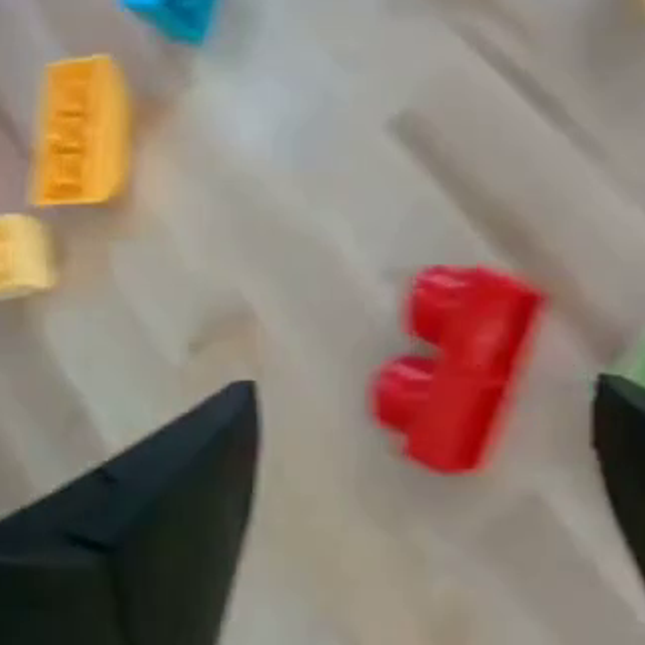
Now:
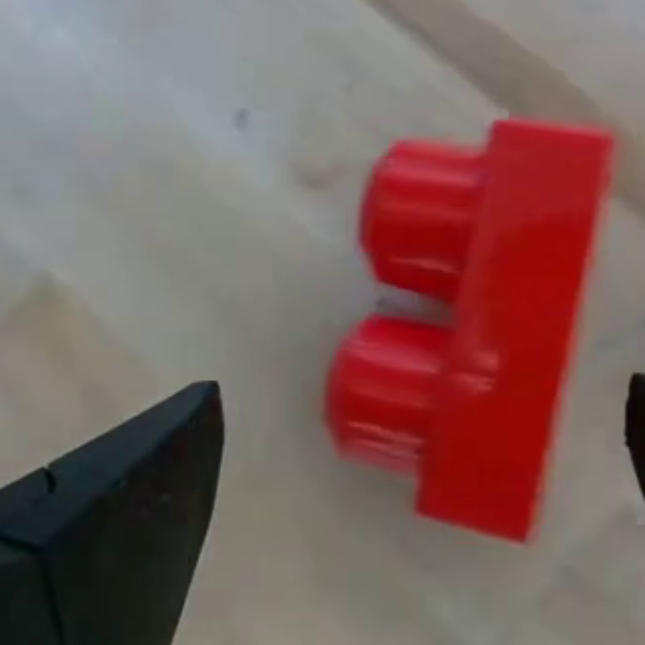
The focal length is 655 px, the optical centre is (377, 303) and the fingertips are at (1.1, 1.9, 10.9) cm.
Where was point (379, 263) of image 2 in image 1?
[411, 326]
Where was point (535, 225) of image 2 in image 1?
[484, 319]
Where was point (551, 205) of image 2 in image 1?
[492, 311]
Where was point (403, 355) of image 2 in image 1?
[413, 375]
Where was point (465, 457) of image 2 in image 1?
[434, 428]
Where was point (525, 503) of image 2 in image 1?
[470, 455]
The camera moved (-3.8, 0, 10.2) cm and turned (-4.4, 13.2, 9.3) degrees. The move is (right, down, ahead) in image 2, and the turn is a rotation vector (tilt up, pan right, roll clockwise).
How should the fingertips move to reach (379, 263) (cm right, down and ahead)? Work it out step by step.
In image 1: (411, 326)
Lens distortion: small
Corrected for the turn = (411, 326) rotated by (4.4, -13.2, -9.3) degrees = (259, 282)
Shift in x = 259 - 379 = -120 px
Pixels from centre = 259 - 377 = -118 px
Depth = (focal length * move right - pixels from centre * move ahead) / shift = (655 * (-3.8) - (-118) * 10.2) / (-120) = (-2489 - (-1203.6)) / (-120) = -1285.4 / (-120) = 10.7 cm
Right of the camera = (x - centre x) * depth / focal length = (379 - 377) * 10.7 / 655 = 0.0 cm
Down from the camera = (y - centre y) * depth / focal length = (263 - 303) * 10.7 / 655 = -0.7 cm
Offset = (right, down, depth) - fingertips = (0.0, -0.7, 10.7) - (1.1, 1.9, 10.9) = (-1.1, -2.6, -0.2) cm
Between the fingers? no
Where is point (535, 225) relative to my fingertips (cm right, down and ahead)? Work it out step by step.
In image 1: (484, 319)
Lens distortion: small
Corrected for the turn = (484, 319) rotated by (4.4, -13.2, -9.3) degrees = (330, 264)
Shift in x = 330 - 535 = -205 px
Pixels from centre = 330 - 377 = -47 px
Depth = (focal length * move right - pixels from centre * move ahead) / shift = (655 * (-3.8) - (-47) * 10.2) / (-205) = (-2489 - (-479.4)) / (-205) = -2009.6 / (-205) = 9.8 cm
Right of the camera = (x - centre x) * depth / focal length = (535 - 377) * 9.8 / 655 = 2.4 cm
Down from the camera = (y - centre y) * depth / focal length = (225 - 303) * 9.8 / 655 = -1.2 cm
Offset = (right, down, depth) - fingertips = (2.4, -1.2, 9.8) - (1.1, 1.9, 10.9) = (1.3, -3.1, -1.1) cm
Between the fingers? no
